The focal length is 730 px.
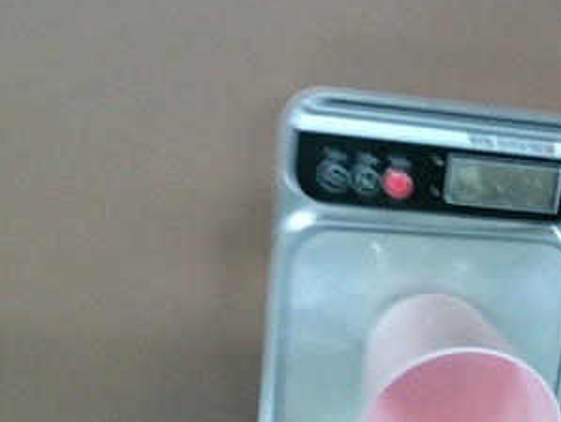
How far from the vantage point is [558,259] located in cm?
33.6

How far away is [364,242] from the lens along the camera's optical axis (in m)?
0.34

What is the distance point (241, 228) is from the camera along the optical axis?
368 millimetres

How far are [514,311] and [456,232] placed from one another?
51mm

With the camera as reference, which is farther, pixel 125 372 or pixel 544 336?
pixel 125 372

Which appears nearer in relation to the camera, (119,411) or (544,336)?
(544,336)

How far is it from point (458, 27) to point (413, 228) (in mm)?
97

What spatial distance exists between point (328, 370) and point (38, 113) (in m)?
0.18

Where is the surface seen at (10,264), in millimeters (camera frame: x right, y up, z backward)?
(-127, -26, -377)

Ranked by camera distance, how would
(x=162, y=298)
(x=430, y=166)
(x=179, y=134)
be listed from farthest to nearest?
(x=162, y=298)
(x=179, y=134)
(x=430, y=166)

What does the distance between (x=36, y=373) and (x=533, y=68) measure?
29.2 centimetres

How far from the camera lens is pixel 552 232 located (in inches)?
13.26

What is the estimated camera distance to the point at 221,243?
370 mm

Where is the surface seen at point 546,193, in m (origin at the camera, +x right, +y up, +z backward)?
(0.126, 0.009, -0.332)

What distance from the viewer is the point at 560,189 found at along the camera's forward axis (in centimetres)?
33.2

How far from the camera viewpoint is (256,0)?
0.34m

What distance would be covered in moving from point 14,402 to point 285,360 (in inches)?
5.73

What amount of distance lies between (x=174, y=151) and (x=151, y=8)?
65mm

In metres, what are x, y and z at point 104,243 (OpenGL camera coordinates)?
(-0.083, -0.016, -0.373)

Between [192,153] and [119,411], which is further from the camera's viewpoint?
[119,411]

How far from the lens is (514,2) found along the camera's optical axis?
0.33 m

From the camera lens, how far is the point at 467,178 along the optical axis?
33.0 cm

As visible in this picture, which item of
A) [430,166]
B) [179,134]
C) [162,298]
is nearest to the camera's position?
[430,166]
